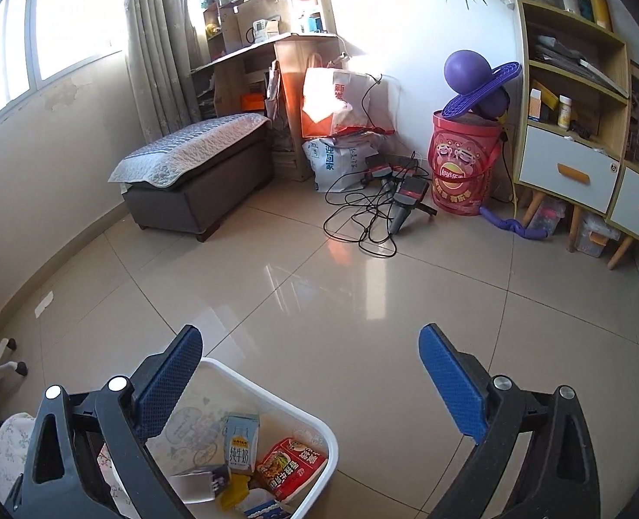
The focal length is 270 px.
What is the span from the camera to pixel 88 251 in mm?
1125

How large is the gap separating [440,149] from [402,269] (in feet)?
1.516

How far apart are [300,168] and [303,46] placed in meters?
0.608

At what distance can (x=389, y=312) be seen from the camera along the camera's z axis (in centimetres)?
63.9

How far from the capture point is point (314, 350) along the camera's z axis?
0.589 m

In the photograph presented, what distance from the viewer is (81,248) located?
117.6 centimetres

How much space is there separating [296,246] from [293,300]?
0.749 ft

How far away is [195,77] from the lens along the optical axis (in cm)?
123.1

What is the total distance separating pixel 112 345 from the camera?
0.636 metres

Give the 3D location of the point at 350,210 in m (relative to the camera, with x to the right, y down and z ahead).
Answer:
(0.118, -0.186, 1.005)

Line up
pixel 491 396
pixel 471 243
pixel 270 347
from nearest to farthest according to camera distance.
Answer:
pixel 491 396 → pixel 270 347 → pixel 471 243

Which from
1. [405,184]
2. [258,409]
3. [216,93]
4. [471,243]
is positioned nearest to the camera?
[258,409]

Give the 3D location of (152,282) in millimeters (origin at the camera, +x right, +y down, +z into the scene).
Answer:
(-611, 89, 842)

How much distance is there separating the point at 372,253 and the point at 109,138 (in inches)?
64.51

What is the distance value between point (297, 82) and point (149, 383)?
1233 millimetres

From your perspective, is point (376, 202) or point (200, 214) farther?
point (376, 202)

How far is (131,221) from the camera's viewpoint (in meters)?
1.292

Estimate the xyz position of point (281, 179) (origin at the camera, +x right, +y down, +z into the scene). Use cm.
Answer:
(-19.5, -40.8, 131.9)

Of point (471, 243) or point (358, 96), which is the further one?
point (358, 96)

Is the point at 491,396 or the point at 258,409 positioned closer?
the point at 491,396

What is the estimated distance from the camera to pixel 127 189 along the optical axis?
99.7cm

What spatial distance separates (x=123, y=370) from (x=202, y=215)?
63.0cm

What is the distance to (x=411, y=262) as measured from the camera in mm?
756
